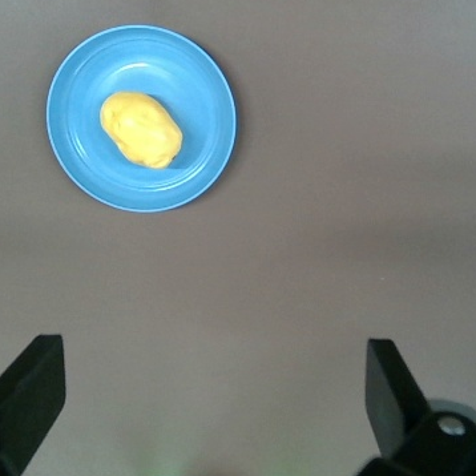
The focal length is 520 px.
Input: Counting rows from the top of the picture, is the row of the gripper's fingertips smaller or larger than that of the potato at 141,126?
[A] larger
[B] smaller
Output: A
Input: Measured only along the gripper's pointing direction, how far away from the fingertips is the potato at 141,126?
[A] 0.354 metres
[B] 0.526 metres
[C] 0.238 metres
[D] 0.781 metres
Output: A
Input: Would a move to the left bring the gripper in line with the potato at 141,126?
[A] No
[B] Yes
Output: B
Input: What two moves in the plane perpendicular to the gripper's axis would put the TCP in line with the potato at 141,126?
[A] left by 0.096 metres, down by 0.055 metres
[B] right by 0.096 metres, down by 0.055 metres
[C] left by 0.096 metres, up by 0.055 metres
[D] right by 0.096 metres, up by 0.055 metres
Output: C
